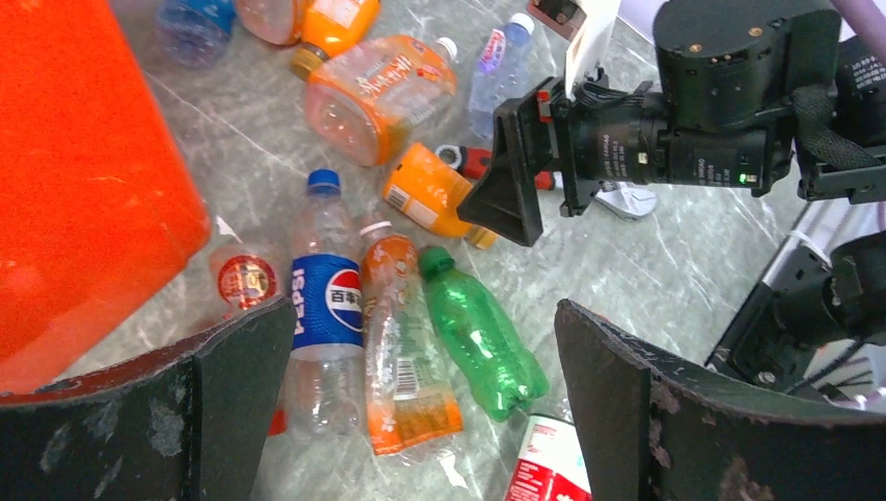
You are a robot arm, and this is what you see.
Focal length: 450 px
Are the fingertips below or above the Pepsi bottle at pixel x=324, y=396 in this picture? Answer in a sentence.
In the picture, the fingertips are above the Pepsi bottle at pixel x=324, y=396.
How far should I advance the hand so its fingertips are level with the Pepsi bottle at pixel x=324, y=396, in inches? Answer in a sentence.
The remaining forward travel before the fingers are even with the Pepsi bottle at pixel x=324, y=396 is 1.8 in.
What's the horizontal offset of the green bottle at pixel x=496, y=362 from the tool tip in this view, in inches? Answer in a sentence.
Seen from the wrist camera, the green bottle at pixel x=496, y=362 is offset from the fingertips by 1.9 in right.
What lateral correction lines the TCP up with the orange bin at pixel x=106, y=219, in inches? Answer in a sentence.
The sideways correction needed to align the end effector with the orange bin is 8.2 in left.
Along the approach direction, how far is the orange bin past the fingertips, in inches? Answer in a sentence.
Along where the gripper points, the separation between its tips and the orange bin is 4.4 in.
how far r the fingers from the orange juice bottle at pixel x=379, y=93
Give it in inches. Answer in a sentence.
The straight-line distance between the gripper tips and the orange juice bottle at pixel x=379, y=93 is 14.1 in.
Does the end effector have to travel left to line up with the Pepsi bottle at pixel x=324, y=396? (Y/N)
Y
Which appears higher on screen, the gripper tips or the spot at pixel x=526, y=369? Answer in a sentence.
The gripper tips are higher in the photo.
